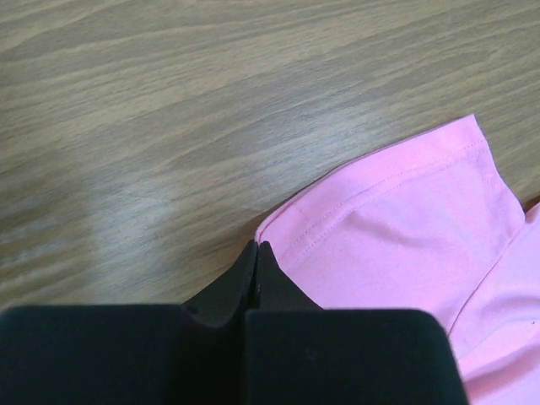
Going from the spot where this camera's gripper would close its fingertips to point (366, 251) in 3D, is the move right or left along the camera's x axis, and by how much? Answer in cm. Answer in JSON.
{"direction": "right", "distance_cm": 6.0}

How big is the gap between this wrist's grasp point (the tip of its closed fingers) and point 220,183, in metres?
0.044

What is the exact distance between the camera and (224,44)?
17.0 centimetres

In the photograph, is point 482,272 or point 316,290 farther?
point 482,272

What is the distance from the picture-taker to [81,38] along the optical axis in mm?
155

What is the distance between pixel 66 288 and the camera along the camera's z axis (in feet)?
0.530

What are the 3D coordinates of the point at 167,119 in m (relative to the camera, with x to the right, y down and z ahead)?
(-0.053, -0.044, 0.166)

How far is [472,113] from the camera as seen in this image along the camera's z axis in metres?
0.204

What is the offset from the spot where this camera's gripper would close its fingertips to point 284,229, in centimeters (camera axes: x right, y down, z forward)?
(1.2, -0.4, 3.0)

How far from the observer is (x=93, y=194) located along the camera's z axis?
0.529 ft

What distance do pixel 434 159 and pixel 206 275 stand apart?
149 millimetres

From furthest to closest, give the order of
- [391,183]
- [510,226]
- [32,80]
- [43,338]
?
1. [510,226]
2. [391,183]
3. [32,80]
4. [43,338]

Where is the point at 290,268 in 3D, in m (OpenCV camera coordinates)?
(0.010, 0.034, 0.181)

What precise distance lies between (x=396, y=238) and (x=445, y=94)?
93 mm

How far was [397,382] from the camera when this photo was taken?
0.029 metres

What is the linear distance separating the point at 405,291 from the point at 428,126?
100 millimetres

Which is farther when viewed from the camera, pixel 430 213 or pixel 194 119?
pixel 430 213

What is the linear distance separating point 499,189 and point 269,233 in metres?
0.152

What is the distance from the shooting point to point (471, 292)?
207mm

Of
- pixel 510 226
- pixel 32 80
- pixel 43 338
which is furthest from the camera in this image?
pixel 510 226

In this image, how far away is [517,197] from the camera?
216 mm

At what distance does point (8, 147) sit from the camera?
0.499ft

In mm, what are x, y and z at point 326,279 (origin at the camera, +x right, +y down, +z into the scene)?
(31, 41, 186)

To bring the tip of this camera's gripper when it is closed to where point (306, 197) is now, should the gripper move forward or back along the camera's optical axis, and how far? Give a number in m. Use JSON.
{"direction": "forward", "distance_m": 0.033}

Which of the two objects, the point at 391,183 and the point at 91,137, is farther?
the point at 391,183
